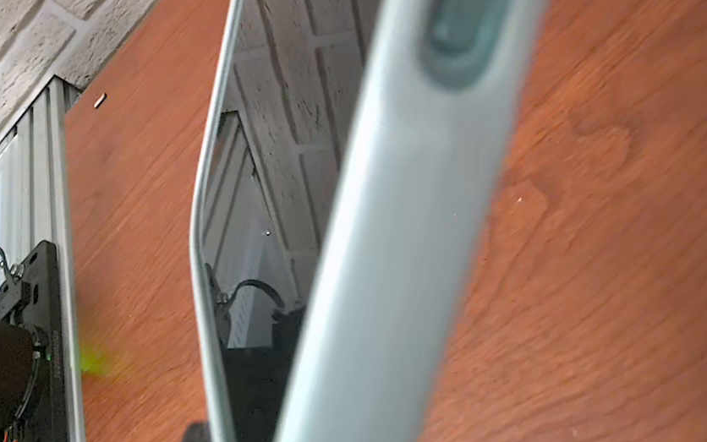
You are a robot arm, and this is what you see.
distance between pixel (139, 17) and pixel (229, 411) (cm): 55
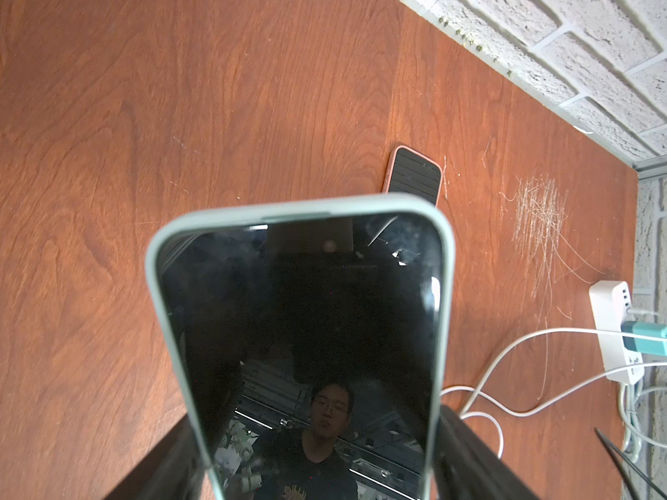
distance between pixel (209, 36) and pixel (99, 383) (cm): 30
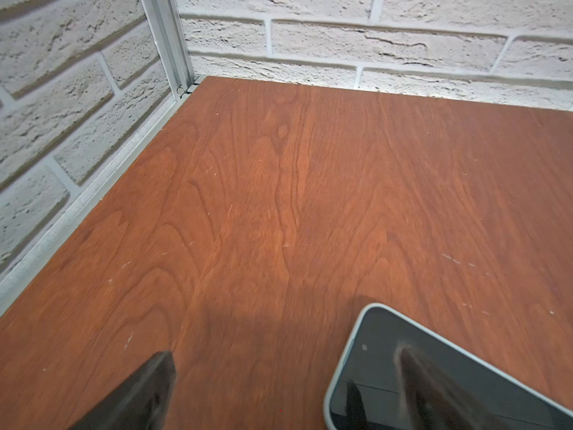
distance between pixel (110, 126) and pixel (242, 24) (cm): 23
